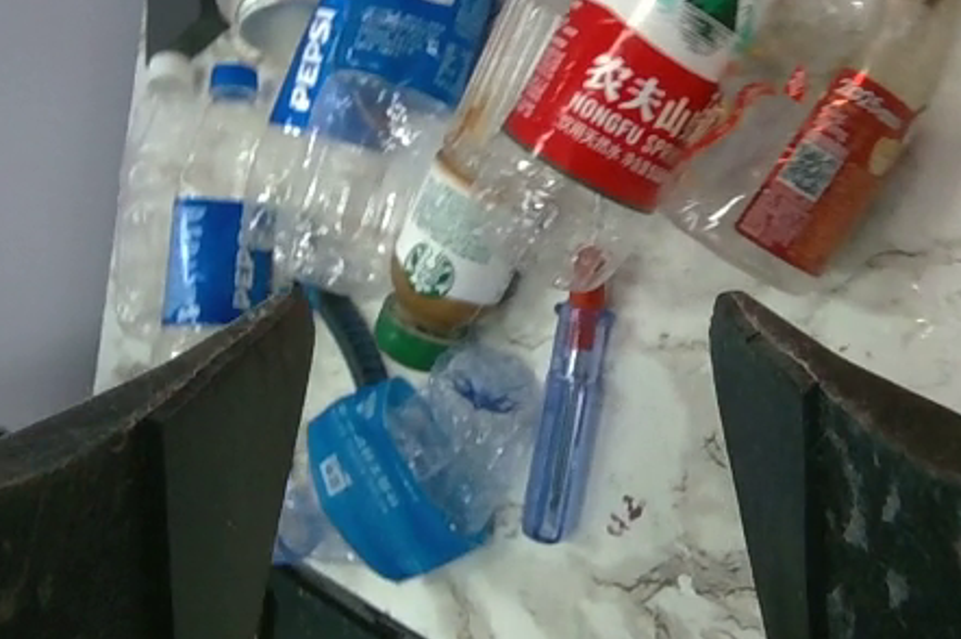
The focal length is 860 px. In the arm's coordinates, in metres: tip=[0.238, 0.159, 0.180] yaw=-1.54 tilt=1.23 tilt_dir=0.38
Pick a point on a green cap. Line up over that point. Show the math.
Green cap: pixel (407, 342)
Where the gripper would land: (901, 344)
Error right in the image ≈ -0.197 m
Error up in the image ≈ 0.010 m
Image right, in the arm's axes = (cos(yaw), sin(yaw)) = (cos(-1.54), sin(-1.54)) = (0.031, -1.000)
Image up, in the arm's axes = (-sin(yaw), cos(yaw)) = (1.000, 0.031)
Move = error right * image right + error up * image up = -0.197 * (0.031, -1.000) + 0.010 * (1.000, 0.031) = (0.004, 0.197) m
Goal = tip + move = (0.238, 0.159) + (0.004, 0.197) = (0.242, 0.356) m
Distance to move = sqrt(0.004^2 + 0.197^2) = 0.197 m
Lined up already (within 0.02 m)? 0.197 >= 0.02, so no
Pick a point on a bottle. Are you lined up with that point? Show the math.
Bottle: pixel (827, 92)
Where the gripper would land: (901, 344)
Error right in the image ≈ 0.008 m, after correcting for the viewing angle (in raw pixels, the point is left of the landing spot)
Error up in the image ≈ 0.068 m
Image right, in the arm's axes = (cos(yaw), sin(yaw)) = (cos(-1.54), sin(-1.54)) = (0.031, -1.000)
Image up, in the arm's axes = (-sin(yaw), cos(yaw)) = (1.000, 0.031)
Move = error right * image right + error up * image up = 0.008 * (0.031, -1.000) + 0.068 * (1.000, 0.031) = (0.068, -0.006) m
Goal = tip + move = (0.238, 0.159) + (0.068, -0.006) = (0.306, 0.153) m
Distance to move = sqrt(0.068^2 + (-0.006)^2) = 0.068 m
Lined up (within 0.02 m)? 0.068 >= 0.02, so no
